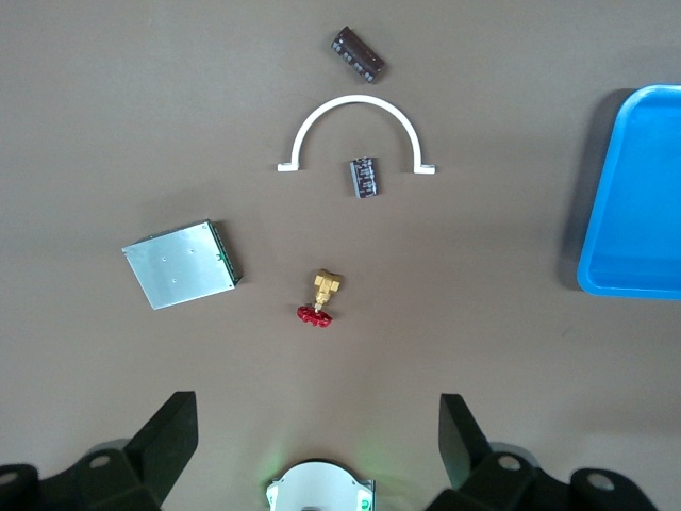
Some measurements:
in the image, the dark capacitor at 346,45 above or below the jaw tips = above
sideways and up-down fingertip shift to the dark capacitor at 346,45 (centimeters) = right: 1.3; up: 27.9
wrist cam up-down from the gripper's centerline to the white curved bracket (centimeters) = up: 22.5
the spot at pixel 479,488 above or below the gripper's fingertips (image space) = below
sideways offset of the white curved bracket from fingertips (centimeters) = right: 2.7
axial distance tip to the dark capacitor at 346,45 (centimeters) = 32.9
